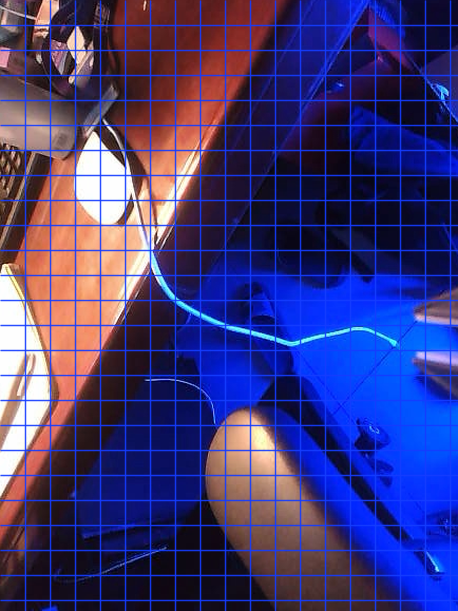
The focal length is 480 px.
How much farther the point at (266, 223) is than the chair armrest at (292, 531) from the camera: 106.6 centimeters.
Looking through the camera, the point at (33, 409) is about 49.5 centimeters away.
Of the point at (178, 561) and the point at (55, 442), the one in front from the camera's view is the point at (55, 442).
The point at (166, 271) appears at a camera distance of 39.5 centimeters.
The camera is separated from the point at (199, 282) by 42.0 centimeters.
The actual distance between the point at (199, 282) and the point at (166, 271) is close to 3.7 centimeters.
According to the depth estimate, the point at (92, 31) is 51.1 centimeters from the camera.
